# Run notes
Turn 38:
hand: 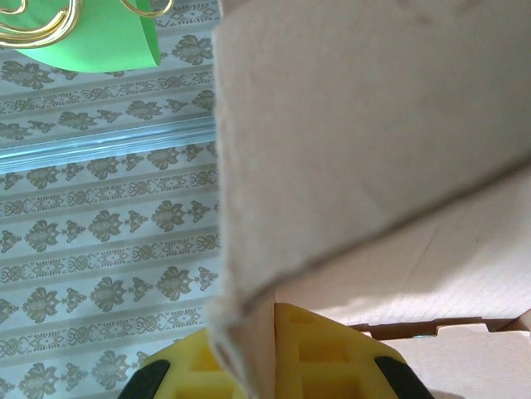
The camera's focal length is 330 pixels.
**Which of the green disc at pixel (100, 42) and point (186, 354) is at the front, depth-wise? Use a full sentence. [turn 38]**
Comparing the green disc at pixel (100, 42) with point (186, 354), the nearer to the camera is point (186, 354).

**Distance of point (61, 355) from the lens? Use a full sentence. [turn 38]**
Looking through the camera, point (61, 355) is about 61.9 cm away.

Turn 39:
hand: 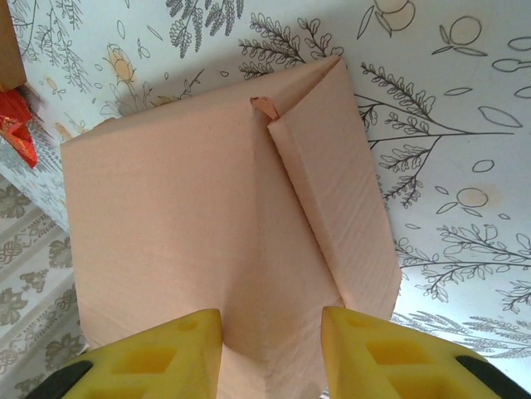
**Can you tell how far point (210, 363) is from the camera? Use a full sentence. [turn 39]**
Along the camera's viewing axis, point (210, 363) is 7.8 cm out.

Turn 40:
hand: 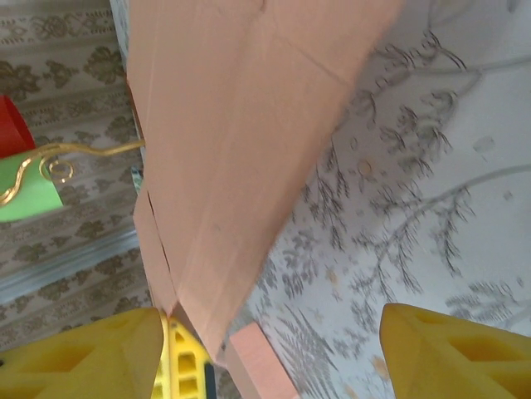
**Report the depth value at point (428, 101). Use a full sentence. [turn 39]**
Relative to the camera, point (428, 101) sits at a depth of 9.5 cm.

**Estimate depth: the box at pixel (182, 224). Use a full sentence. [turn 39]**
From the lens, the box at pixel (182, 224) is about 9.9 cm away.

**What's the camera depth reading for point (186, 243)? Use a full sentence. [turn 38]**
Point (186, 243) has a depth from the camera of 67.6 cm.

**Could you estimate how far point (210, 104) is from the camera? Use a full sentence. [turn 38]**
The camera sees point (210, 104) at a depth of 67.2 cm.

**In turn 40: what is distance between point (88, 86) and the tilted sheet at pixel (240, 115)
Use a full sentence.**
The Euclidean distance from point (88, 86) to the tilted sheet at pixel (240, 115) measures 55.3 cm.

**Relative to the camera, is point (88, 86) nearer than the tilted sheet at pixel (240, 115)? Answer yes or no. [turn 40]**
no

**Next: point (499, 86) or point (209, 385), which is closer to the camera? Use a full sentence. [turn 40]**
For point (499, 86) versus point (209, 385), closer to the camera is point (499, 86).

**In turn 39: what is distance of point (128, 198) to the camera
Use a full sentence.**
The scene depth at point (128, 198) is 12.0 cm.

